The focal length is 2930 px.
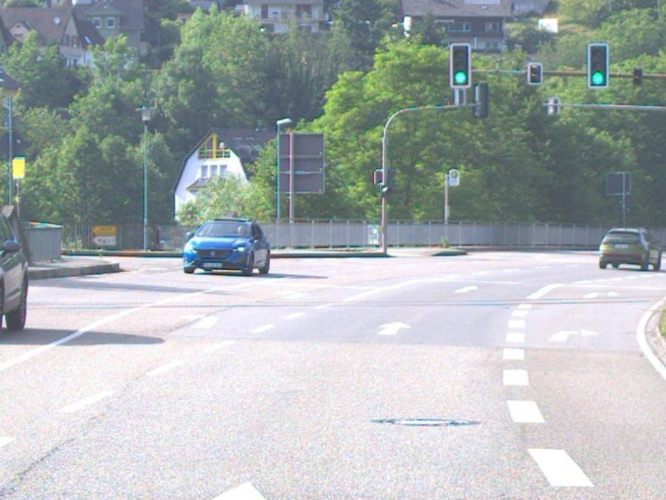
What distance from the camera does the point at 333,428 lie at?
2263 centimetres

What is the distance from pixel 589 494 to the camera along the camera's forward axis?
17382 mm

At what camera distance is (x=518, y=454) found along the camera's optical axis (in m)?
20.3

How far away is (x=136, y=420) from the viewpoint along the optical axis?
23153 mm

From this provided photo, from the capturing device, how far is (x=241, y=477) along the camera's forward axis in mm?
18035

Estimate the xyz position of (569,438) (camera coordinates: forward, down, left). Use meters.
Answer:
(22.18, 1.42, -1.79)

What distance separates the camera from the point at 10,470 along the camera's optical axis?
18.2 m

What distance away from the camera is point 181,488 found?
17.3m

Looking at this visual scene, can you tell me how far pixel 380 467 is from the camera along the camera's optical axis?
749 inches

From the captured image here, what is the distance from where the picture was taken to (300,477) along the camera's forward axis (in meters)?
18.2
